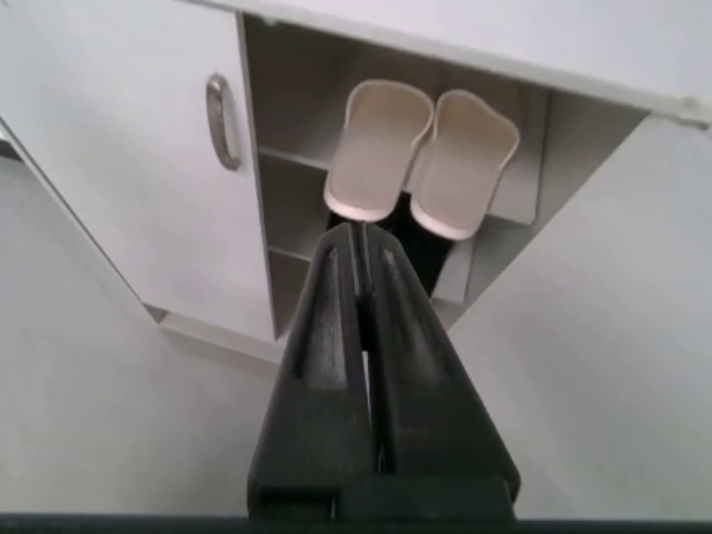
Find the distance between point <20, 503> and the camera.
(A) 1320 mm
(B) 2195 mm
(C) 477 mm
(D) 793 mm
(D) 793 mm
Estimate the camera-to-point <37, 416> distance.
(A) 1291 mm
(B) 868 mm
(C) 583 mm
(B) 868 mm
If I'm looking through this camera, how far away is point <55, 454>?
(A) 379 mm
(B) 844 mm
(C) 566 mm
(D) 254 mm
(B) 844 mm
